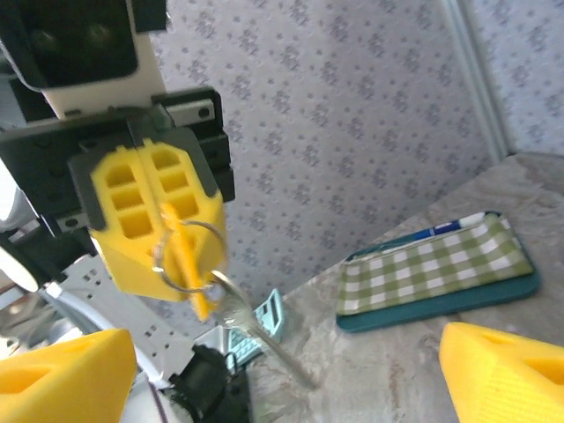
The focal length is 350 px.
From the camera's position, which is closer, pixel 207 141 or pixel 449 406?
pixel 207 141

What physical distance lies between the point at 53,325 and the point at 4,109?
54.51 inches

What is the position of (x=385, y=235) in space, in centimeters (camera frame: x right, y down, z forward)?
(22.6, 5.3, 76.0)

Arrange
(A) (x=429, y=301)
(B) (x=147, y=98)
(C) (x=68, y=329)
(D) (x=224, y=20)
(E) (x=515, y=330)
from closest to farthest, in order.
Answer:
(B) (x=147, y=98) → (E) (x=515, y=330) → (A) (x=429, y=301) → (D) (x=224, y=20) → (C) (x=68, y=329)

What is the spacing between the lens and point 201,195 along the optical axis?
0.140 m

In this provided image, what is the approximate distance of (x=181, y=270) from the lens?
0.124 metres

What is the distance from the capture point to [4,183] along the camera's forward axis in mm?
332

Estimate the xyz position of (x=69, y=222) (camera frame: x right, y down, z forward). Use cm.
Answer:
(-11.2, 0.6, 17.9)

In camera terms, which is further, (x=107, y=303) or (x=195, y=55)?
(x=195, y=55)

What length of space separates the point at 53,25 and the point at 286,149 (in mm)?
636

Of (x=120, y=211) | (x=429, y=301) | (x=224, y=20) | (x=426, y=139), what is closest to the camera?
(x=120, y=211)

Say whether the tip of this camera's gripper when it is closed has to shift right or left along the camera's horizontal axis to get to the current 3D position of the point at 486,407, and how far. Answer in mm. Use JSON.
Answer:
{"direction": "right", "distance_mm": 43}

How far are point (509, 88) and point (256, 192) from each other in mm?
583

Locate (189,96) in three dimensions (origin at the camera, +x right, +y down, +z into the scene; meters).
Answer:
(-0.049, -0.060, 0.178)

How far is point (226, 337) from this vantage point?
2.438ft

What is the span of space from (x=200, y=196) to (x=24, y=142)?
76 mm

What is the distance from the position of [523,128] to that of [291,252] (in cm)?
58.3

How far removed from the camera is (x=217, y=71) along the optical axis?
0.675 meters

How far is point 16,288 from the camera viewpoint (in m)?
0.788

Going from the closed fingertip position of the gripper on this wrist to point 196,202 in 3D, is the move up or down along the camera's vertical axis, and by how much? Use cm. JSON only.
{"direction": "up", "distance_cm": 3.9}

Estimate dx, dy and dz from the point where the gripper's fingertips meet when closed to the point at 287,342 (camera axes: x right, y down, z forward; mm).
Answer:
(7, 203, 533)

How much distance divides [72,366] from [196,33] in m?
0.699

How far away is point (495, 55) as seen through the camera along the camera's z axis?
0.709m

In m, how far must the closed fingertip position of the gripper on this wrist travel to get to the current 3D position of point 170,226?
0.063

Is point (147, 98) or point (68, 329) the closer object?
point (147, 98)

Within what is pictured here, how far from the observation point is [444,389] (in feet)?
1.342

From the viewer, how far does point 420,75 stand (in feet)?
2.457
